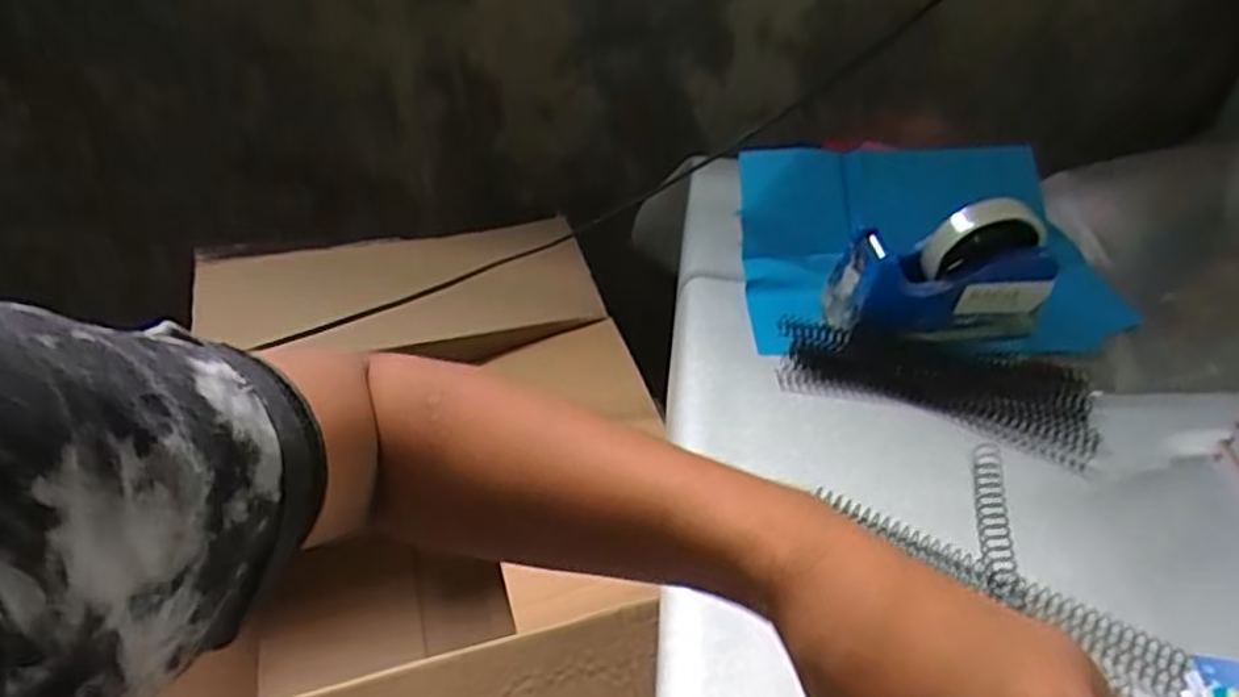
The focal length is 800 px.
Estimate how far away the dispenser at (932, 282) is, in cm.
60.1
